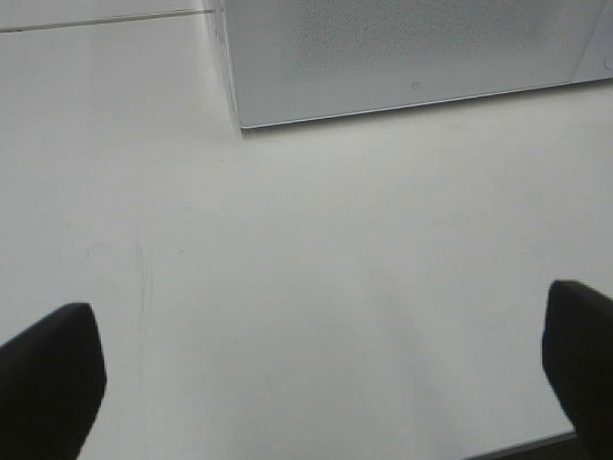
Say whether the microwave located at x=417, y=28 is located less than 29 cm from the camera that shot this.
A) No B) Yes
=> A
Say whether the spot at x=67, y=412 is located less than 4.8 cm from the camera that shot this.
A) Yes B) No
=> B
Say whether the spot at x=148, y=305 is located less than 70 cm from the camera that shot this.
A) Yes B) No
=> A
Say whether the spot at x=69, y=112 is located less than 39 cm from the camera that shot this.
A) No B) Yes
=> A
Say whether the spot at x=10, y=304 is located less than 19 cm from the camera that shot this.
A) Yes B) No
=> B
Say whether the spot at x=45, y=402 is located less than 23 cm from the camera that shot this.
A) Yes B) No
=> A
